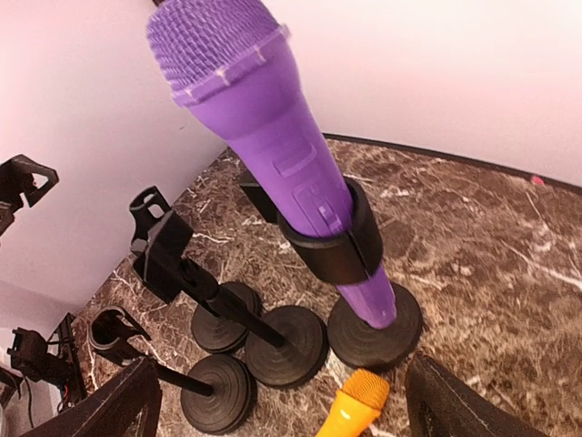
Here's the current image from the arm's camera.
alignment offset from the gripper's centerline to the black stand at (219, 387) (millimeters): left 78; down 246
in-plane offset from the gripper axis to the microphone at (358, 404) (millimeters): right 68; down 167
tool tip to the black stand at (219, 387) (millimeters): 302
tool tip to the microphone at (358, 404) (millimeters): 199
